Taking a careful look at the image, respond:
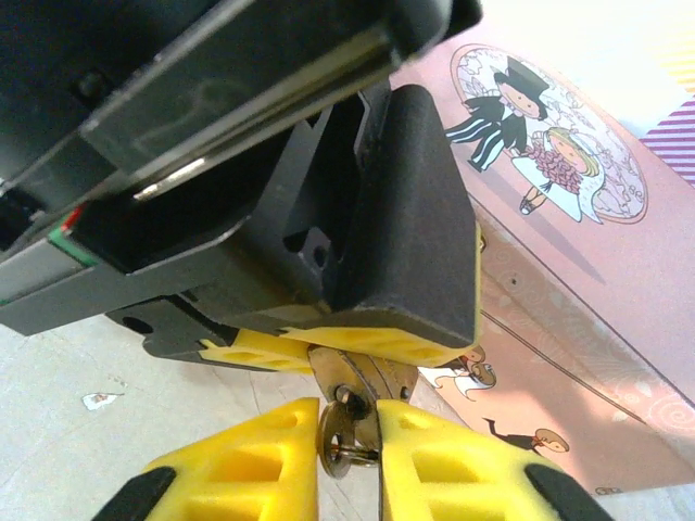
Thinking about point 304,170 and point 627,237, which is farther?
point 627,237

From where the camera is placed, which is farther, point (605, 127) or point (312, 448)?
point (605, 127)

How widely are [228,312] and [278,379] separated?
11.3 centimetres

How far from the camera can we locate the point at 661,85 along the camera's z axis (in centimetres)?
44.2

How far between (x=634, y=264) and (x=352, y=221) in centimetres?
14.5

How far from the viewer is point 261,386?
6.44 inches

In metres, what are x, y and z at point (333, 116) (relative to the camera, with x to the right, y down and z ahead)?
(-0.001, -0.025, 0.072)

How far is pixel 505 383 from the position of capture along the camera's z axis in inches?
6.45

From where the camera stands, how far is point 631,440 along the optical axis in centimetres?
14.4

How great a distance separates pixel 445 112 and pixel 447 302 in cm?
11.2

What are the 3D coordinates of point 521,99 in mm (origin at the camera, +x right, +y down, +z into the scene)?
(85, -77, 201)

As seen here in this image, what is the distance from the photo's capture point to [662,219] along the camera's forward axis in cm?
19.8

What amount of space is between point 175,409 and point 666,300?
182mm

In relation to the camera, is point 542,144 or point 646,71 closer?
point 542,144

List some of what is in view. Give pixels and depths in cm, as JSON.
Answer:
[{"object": "key", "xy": [341, 445], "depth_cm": 8.9}]

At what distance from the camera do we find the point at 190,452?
69 millimetres

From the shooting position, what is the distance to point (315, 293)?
0.189 ft

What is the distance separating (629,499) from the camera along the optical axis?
0.686 feet
